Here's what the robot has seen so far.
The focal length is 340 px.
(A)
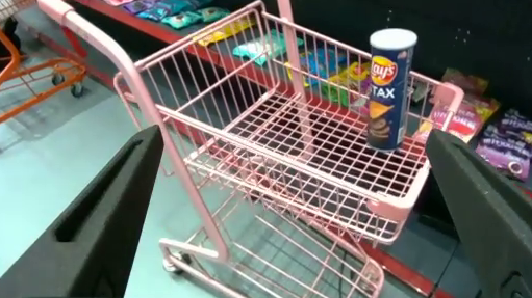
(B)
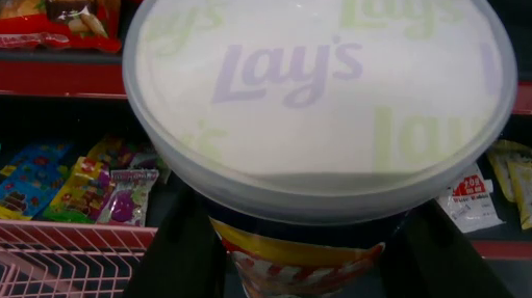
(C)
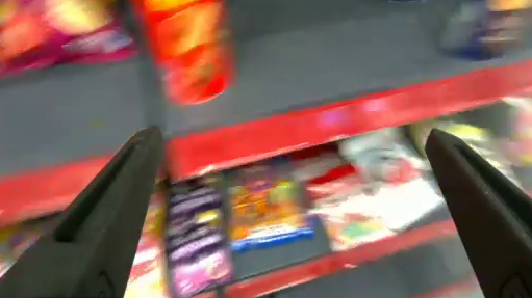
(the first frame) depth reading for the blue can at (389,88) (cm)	53.6
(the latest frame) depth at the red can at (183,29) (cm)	28.2
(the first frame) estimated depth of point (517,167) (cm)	68.4
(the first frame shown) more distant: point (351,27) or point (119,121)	point (119,121)
